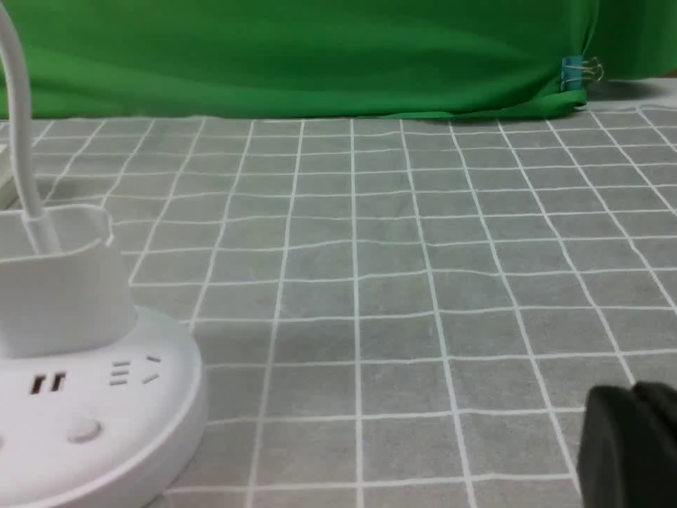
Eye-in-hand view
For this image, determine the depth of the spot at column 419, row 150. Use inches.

I'd estimate 21.9 inches.

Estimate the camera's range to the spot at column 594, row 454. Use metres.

Roughly 0.111 metres.

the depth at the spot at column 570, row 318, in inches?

About 14.5 inches from the camera.

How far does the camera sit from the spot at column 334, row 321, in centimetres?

It's 37.0 centimetres away.

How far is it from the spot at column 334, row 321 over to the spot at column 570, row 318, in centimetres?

I'd say 13.9 centimetres.

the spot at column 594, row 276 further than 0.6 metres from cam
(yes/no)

no

